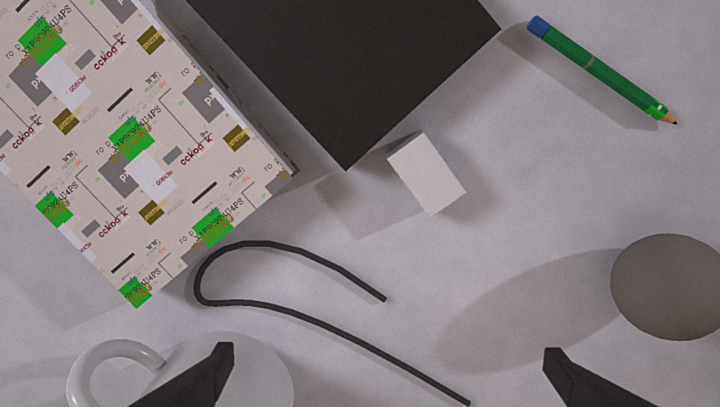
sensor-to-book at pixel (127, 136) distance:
0.242 m
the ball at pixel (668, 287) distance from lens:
0.230 m
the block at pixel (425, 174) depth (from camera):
0.251 m
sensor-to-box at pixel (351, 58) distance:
0.236 m
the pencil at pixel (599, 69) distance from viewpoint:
0.249 m
